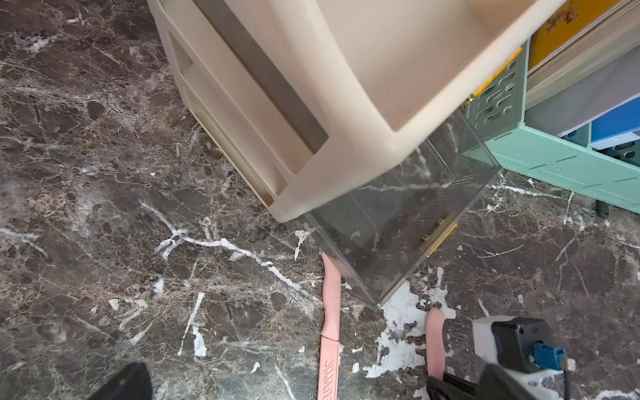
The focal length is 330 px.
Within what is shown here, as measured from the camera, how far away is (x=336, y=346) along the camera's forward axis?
342mm

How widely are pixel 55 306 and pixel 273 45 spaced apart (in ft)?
1.031

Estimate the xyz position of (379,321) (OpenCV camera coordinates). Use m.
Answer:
(0.063, 0.121, 0.360)

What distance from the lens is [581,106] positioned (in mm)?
314

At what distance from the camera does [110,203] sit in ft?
1.022

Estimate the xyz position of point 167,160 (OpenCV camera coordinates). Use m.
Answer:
(-0.151, -0.037, 0.328)

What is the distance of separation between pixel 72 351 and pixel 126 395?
0.279 meters

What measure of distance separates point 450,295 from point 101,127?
40.0 centimetres

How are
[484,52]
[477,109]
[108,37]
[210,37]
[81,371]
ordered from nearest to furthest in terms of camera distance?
1. [484,52]
2. [210,37]
3. [81,371]
4. [108,37]
5. [477,109]

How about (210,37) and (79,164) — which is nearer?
(210,37)

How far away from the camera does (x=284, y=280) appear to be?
0.342m

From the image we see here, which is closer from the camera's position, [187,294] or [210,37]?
[210,37]

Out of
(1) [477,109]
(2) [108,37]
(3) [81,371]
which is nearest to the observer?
(3) [81,371]

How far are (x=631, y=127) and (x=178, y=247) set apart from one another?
1.451ft

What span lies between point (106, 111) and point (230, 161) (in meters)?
0.126

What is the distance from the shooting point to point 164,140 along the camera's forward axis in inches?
12.98

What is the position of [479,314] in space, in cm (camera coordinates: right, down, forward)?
(18.2, 12.3, 39.0)

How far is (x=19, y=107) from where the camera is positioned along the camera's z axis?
30.2 cm

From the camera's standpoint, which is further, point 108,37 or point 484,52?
point 108,37

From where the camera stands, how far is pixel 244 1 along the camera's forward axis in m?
0.109

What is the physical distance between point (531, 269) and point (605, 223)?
5.37 inches

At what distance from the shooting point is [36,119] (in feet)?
0.999

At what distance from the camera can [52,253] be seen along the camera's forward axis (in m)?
0.296
